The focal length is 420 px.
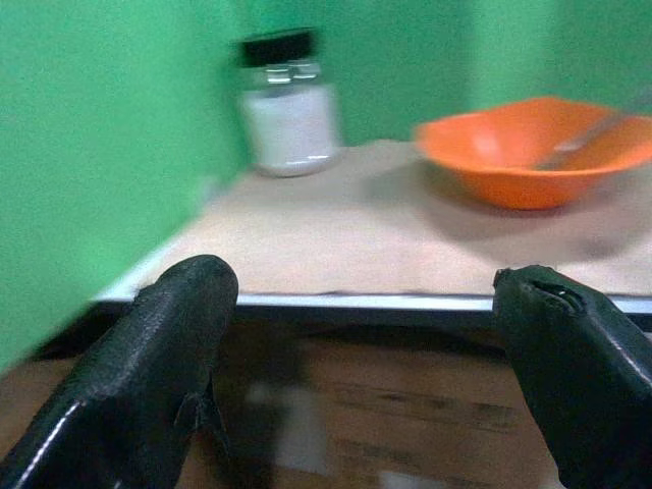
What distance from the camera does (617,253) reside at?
28.0 cm

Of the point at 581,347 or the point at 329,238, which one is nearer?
the point at 581,347

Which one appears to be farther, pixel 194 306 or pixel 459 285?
pixel 459 285

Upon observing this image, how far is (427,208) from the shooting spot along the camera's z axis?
380 mm

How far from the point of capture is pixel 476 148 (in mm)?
426

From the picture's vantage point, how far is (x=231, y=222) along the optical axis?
1.403 feet

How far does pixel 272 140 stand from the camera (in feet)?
1.60

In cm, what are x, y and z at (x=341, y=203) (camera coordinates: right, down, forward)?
(1.3, -4.2, 42.2)

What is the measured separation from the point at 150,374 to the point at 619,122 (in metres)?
0.42

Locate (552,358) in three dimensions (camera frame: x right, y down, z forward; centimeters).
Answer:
(4.1, 2.1, 7.5)

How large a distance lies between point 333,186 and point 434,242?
165 millimetres

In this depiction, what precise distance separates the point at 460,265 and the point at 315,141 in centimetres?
26.4

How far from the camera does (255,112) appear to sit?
0.48 meters

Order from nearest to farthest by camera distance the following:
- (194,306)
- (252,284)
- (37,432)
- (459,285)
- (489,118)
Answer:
(37,432)
(194,306)
(459,285)
(252,284)
(489,118)

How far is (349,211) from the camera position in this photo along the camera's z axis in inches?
15.86

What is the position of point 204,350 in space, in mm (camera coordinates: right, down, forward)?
(-25, 21, 81)

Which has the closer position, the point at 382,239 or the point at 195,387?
the point at 195,387

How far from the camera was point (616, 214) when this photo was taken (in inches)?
12.56

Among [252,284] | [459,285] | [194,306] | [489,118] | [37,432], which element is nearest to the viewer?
[37,432]

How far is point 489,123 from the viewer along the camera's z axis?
1.420 feet

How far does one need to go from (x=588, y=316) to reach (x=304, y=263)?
276 mm

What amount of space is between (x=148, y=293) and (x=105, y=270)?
32.1 centimetres
